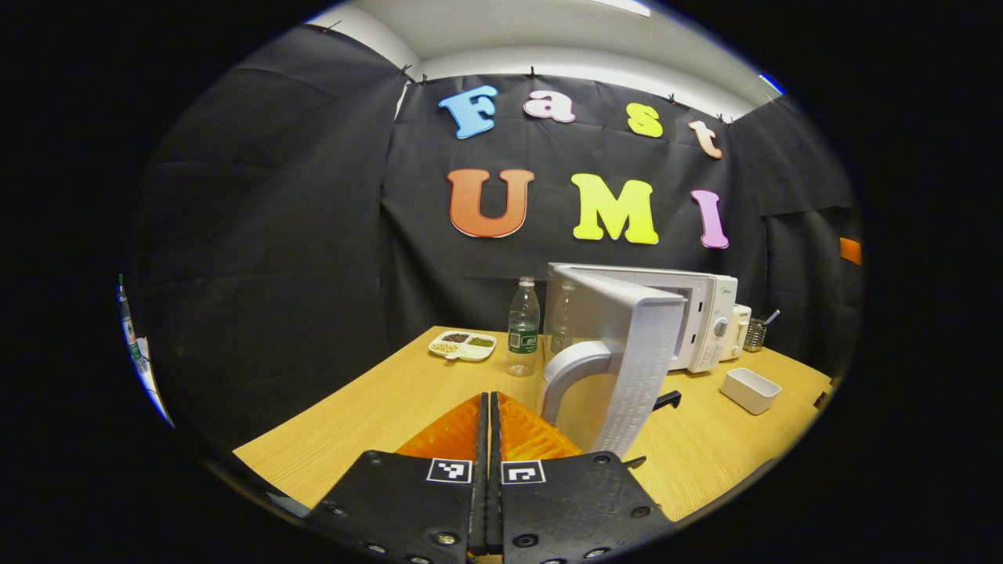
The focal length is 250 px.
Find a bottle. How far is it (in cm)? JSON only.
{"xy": [524, 325], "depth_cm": 46.1}
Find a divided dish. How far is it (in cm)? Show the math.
Location: (463, 345)
Edge pixels: (430, 343), (494, 349)
Span in the image = sqrt((494 - 430)^2 + (349 - 343)^2) = 64 px
True span ≈ 15.3 cm
Depth = focal length * true span / span in the image = 250 * 15.3 / 64 = 59.8 cm
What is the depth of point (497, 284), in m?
0.835
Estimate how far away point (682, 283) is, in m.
0.371
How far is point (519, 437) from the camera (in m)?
0.091
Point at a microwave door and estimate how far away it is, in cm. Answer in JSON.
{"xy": [628, 345], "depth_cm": 9.6}
